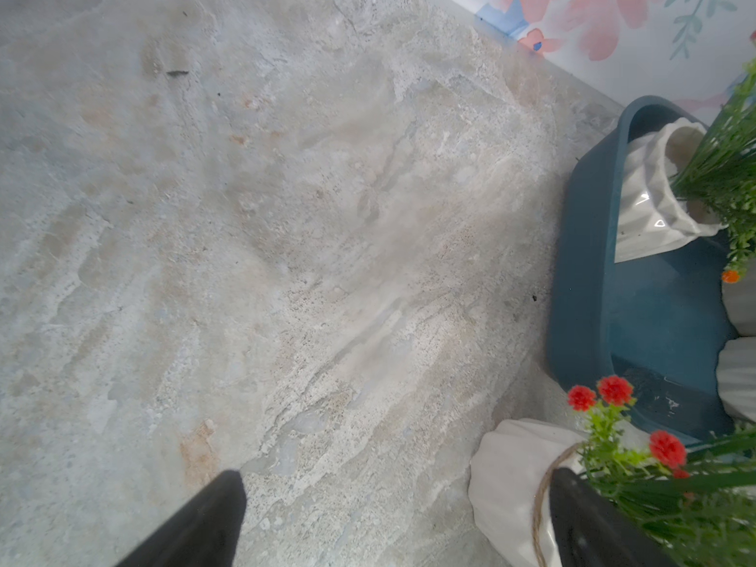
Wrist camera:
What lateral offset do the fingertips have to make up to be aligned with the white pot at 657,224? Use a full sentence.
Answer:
The sideways correction needed to align the end effector with the white pot at 657,224 is 19.9 cm to the right.
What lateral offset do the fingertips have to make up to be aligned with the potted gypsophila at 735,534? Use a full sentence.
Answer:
The sideways correction needed to align the end effector with the potted gypsophila at 735,534 is 11.6 cm to the right.
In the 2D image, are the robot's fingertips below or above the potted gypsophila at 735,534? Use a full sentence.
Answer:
The robot's fingertips appear above the potted gypsophila at 735,534 in the 2D image.
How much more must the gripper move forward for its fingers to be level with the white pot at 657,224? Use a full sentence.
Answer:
In the gripper's forward direction, the gap from the tips to the white pot at 657,224 measures 18.3 cm.
